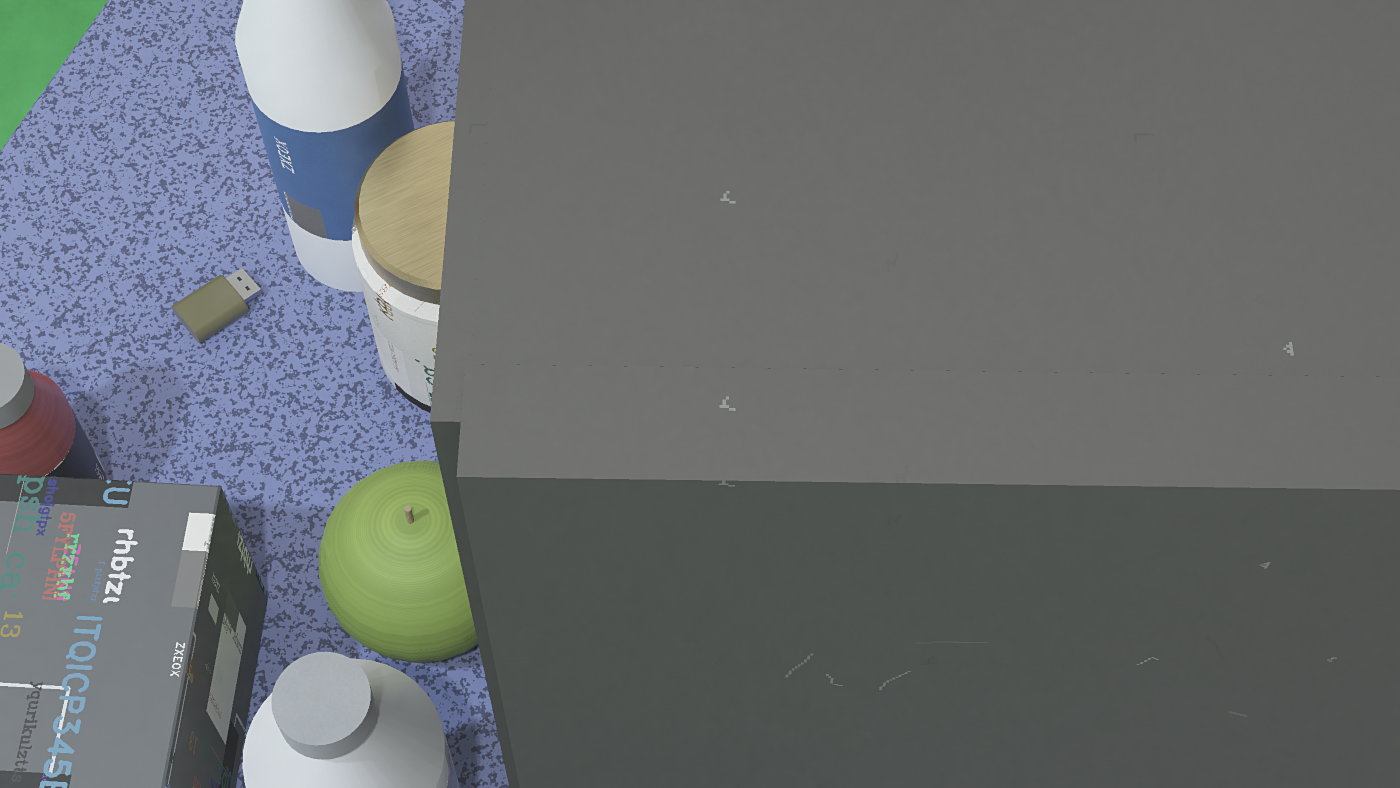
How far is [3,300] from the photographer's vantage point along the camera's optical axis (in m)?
0.884

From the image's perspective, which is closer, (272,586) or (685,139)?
(685,139)

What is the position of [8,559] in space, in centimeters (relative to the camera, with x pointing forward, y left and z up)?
(71.7, 24.0, -5.7)

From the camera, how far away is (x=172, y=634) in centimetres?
70.4

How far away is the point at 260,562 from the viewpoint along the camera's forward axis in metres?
0.826

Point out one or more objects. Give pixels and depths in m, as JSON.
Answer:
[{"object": "bottle", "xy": [346, 730], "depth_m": 0.622}]

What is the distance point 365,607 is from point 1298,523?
0.560 m

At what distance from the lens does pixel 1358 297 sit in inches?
9.42

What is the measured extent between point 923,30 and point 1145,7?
0.093 ft

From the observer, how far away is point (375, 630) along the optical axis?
2.498 ft

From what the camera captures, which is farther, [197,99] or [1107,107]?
[197,99]

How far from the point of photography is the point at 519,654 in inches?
10.68

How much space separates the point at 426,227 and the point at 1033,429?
57.1 cm

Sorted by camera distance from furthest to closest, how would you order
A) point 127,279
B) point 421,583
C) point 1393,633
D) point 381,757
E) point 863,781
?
point 127,279 > point 421,583 > point 381,757 > point 863,781 > point 1393,633

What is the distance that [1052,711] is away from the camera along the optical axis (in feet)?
0.945

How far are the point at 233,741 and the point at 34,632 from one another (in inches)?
3.90

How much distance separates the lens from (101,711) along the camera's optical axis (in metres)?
0.691

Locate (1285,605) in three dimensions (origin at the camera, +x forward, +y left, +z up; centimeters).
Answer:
(25.5, -7.2, -2.6)
